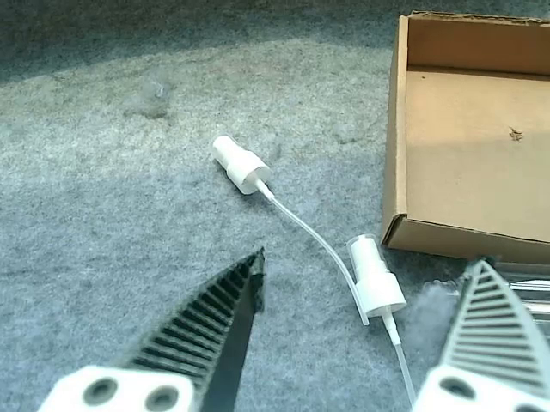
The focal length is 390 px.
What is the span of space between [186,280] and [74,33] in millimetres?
250

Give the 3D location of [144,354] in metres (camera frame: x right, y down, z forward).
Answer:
(-0.029, 0.033, 0.087)

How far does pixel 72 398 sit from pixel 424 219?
0.676 feet

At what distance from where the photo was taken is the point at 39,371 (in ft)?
0.686

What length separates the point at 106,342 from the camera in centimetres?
21.4

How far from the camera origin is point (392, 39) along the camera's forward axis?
306 millimetres

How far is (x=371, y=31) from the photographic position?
311mm

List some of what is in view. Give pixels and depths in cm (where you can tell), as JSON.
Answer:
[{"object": "cardboard box", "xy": [447, 237], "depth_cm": 19.5}, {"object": "clear bottle", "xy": [529, 276]}]

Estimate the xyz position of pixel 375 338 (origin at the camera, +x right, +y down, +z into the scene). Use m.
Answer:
(0.053, 0.070, 0.205)

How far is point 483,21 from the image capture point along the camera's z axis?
25.1 centimetres

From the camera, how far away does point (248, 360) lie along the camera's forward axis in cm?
20.4

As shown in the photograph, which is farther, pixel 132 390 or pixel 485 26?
pixel 485 26

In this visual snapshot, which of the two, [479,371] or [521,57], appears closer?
[479,371]

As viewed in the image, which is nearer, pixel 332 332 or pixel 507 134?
pixel 332 332

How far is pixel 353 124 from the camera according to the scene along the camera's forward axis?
270mm

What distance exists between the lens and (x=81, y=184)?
0.861 ft

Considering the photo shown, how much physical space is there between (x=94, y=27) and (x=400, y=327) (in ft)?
1.106

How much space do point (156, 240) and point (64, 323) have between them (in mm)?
67
